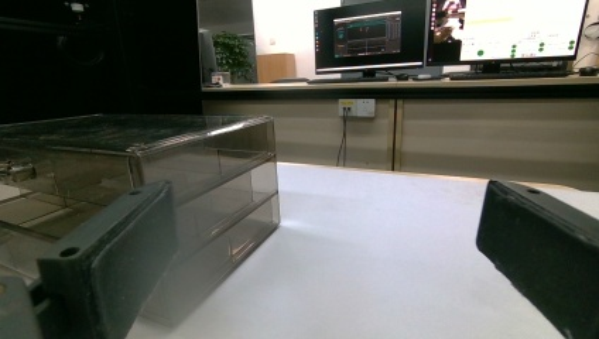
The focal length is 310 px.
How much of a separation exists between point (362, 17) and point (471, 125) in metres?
0.65

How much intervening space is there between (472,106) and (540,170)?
0.33m

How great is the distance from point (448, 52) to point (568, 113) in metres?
0.46

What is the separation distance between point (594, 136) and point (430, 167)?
511mm

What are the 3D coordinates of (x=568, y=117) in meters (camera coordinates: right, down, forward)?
(0.905, -0.172, 1.023)

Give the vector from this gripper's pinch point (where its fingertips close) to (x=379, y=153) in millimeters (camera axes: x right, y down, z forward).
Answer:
(332, -74, 1194)

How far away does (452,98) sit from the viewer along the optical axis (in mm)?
1145

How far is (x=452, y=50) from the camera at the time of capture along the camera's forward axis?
121.5 centimetres

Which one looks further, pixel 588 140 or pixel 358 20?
pixel 358 20

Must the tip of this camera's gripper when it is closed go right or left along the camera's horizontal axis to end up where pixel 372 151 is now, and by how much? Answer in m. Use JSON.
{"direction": "right", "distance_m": 0.305}

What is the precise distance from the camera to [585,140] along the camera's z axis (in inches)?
40.12

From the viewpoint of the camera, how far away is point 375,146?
1306 mm

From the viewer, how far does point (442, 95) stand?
3.791ft

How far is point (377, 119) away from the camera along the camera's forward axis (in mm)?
1272

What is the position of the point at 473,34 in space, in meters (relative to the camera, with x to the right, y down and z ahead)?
(0.670, -0.516, 1.167)

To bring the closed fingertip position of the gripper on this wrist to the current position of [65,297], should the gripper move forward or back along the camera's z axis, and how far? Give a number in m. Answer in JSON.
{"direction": "back", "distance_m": 0.058}

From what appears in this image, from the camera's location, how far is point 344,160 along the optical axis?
1.38m

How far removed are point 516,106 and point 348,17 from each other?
0.77 m

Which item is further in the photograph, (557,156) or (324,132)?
(324,132)

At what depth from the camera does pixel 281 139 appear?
4.834 feet

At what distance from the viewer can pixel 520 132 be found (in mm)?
1087

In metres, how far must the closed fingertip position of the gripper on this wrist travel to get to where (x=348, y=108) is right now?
1.23

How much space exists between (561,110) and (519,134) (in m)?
0.14

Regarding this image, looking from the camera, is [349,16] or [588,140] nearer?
[588,140]

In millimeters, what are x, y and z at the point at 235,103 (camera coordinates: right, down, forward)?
(-314, -322, 1512)
